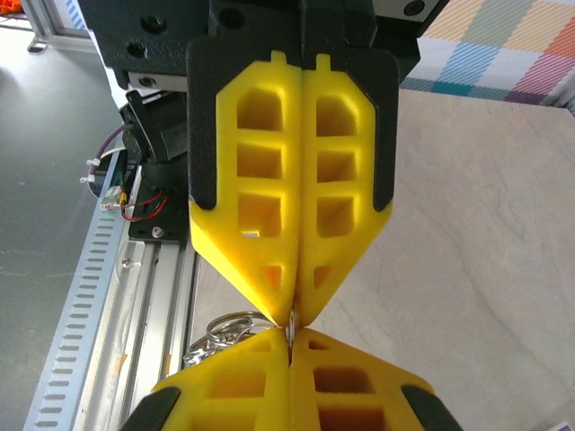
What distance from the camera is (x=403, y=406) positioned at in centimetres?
5.7

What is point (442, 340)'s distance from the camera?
0.419 metres

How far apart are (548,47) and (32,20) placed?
92.9 centimetres

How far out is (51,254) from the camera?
404 mm

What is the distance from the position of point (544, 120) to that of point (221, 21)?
2.681 ft

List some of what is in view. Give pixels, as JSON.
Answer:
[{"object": "silver keyring", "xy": [223, 327]}]

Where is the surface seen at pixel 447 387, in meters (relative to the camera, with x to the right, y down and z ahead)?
(0.184, 0.191, 0.390)

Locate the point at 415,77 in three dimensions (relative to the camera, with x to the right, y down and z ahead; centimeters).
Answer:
(27.2, -28.6, 72.1)

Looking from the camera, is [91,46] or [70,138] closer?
[70,138]

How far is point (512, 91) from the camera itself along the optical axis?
29.85 inches

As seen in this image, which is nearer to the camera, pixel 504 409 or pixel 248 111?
pixel 248 111

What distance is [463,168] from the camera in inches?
22.88

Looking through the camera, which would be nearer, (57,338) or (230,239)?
(230,239)

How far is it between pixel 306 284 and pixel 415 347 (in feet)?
1.253

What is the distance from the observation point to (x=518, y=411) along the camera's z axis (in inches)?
15.27

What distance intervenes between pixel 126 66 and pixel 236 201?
0.211 feet

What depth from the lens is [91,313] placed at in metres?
0.376

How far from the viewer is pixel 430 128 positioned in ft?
2.047
